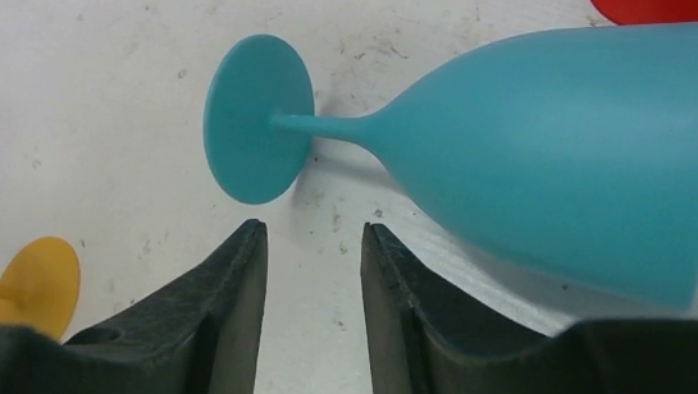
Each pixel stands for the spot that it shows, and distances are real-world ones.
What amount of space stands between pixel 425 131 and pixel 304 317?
0.109 m

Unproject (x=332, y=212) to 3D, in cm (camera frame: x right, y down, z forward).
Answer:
(-0.8, 0.7, 25.9)

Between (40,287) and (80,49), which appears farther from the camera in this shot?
(80,49)

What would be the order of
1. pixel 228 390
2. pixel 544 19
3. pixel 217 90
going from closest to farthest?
pixel 228 390 → pixel 217 90 → pixel 544 19

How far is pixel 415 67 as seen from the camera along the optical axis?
0.267 meters

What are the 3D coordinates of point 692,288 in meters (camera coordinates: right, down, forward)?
(0.086, 0.023, 0.144)

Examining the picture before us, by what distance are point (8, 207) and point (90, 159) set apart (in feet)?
0.247

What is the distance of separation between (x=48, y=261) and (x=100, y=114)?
0.099 metres

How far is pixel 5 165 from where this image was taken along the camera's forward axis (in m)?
0.383

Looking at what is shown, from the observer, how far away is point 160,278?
0.290m

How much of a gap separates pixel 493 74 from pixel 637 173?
50 mm

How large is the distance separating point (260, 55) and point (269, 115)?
0.026 meters

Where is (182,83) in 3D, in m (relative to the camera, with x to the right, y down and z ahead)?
(-0.102, -0.069, 0.333)

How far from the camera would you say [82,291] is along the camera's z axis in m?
0.310

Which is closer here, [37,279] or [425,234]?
[425,234]

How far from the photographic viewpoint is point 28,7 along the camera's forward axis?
0.447 m

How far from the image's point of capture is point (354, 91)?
27.7 cm

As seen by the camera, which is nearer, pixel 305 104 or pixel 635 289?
pixel 635 289

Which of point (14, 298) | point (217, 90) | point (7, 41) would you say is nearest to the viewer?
point (217, 90)

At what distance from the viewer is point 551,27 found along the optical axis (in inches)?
9.60

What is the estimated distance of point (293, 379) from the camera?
240mm

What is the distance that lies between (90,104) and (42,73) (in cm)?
7.4

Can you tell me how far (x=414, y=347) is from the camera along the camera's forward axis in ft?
0.239
